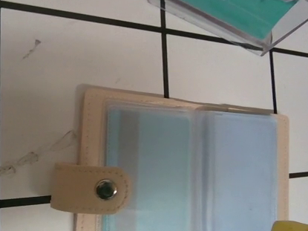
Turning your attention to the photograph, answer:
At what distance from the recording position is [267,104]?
234mm

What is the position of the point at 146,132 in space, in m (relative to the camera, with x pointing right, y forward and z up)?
(-0.004, 0.169, -0.009)

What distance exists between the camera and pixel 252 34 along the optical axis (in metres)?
0.22

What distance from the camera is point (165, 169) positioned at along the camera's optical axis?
0.565 feet

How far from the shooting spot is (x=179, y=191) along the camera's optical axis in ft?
0.57

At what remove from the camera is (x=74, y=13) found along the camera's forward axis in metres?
0.16

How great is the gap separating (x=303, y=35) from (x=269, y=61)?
5.3 cm

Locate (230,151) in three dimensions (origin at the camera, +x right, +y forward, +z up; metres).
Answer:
(0.050, 0.198, -0.024)

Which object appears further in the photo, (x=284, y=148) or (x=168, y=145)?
(x=284, y=148)

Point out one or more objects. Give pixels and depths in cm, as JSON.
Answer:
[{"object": "card holder", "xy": [182, 192], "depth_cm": 17.6}]

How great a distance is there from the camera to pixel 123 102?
6.57 inches

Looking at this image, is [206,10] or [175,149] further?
[206,10]

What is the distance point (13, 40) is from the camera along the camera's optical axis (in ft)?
0.47

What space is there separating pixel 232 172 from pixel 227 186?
0.01 metres

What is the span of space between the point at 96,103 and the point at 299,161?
175 millimetres

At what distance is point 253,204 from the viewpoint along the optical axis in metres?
0.20

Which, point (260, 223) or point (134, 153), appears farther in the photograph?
point (260, 223)

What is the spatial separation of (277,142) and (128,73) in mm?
123
